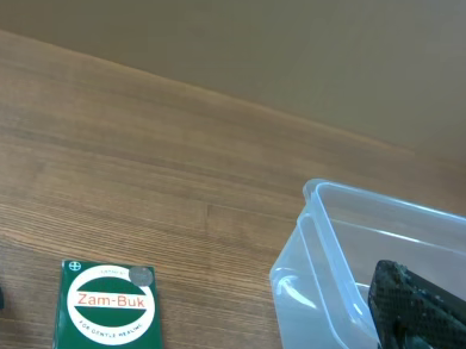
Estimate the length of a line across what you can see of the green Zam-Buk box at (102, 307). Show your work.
True span ~ 6.3 cm
Edge pixels: (57, 307), (159, 307)
Span in pixels = 159 - 57 = 102 px
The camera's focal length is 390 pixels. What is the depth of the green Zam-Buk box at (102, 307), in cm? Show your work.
Distance = focal length * true span / span in pixels = 390 * 6.3 / 102 = 24.1 cm
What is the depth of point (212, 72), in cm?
61.1
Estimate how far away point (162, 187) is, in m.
0.39
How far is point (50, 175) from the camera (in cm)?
35.7
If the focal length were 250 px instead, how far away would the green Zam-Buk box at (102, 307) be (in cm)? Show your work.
Distance = focal length * true span / span in pixels = 250 * 6.3 / 102 = 15.4 cm
